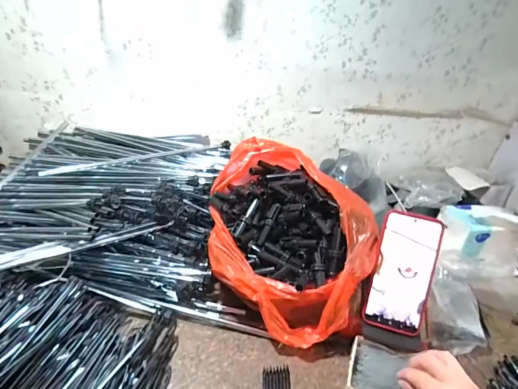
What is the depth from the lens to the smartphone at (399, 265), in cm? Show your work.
Edges: (418, 214), (389, 330)
Real span across the line of sight ~ 16.7 cm
Span in the image = sqrt((418 - 389)**2 + (330 - 214)**2) = 120 px
Focal length ~ 330 px
Depth = focal length * real span / span in the image = 330 * 16.7 / 120 = 45.9 cm
